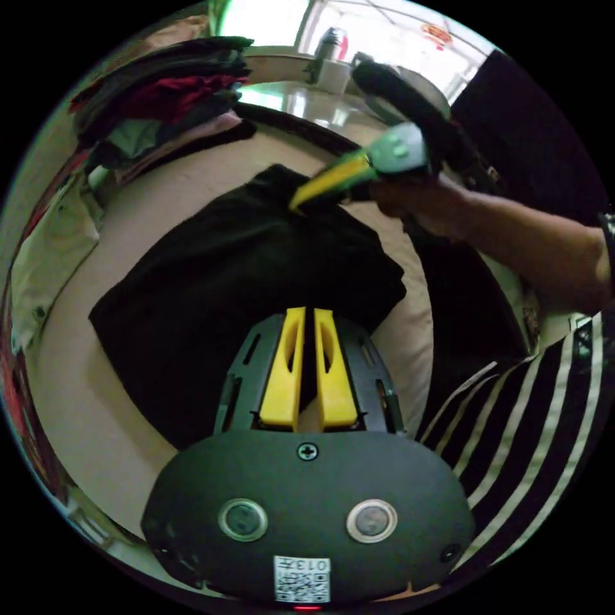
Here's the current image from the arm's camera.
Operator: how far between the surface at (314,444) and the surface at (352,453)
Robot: 1.2 centimetres
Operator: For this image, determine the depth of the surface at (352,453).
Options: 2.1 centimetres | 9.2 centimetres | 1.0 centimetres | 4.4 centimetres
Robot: 4.4 centimetres
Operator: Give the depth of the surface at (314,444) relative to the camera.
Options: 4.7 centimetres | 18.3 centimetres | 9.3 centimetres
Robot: 4.7 centimetres
